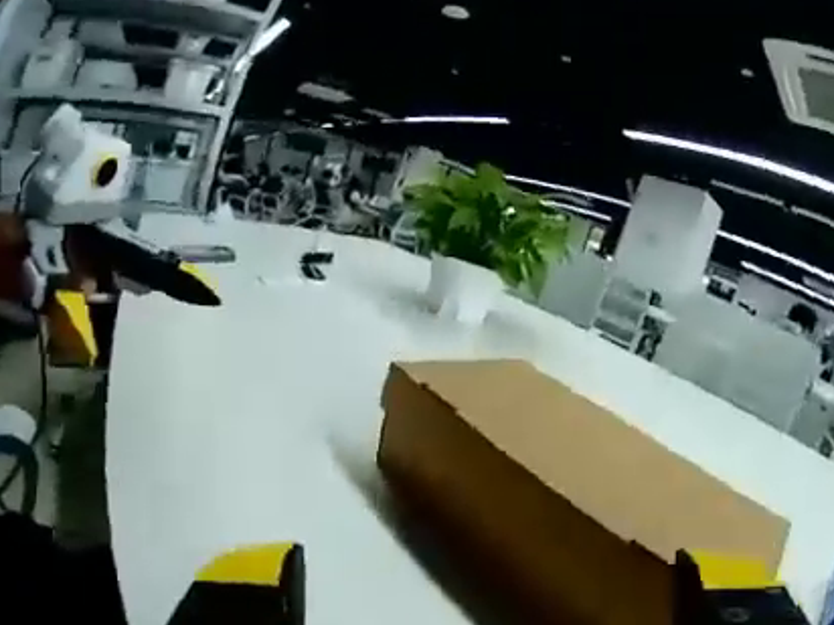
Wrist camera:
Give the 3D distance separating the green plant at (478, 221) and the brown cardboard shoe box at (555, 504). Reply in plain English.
Taking depth into account, the green plant at (478, 221) and the brown cardboard shoe box at (555, 504) are 66.6 centimeters apart.
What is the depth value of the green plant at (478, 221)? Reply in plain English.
The green plant at (478, 221) is at a depth of 78.5 centimeters.
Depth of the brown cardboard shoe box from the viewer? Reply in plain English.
The z-distance from the camera to the brown cardboard shoe box is 21.8 centimeters.
